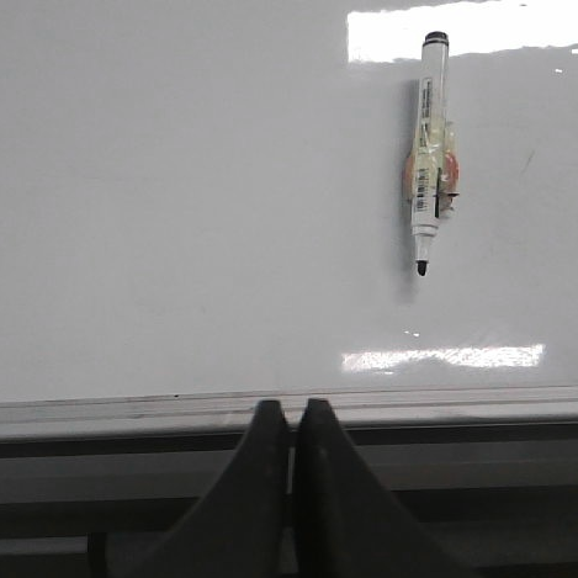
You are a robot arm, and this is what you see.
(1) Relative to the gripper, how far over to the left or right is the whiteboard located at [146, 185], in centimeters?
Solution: left: 8.1
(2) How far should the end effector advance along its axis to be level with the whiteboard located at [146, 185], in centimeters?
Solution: 24.9
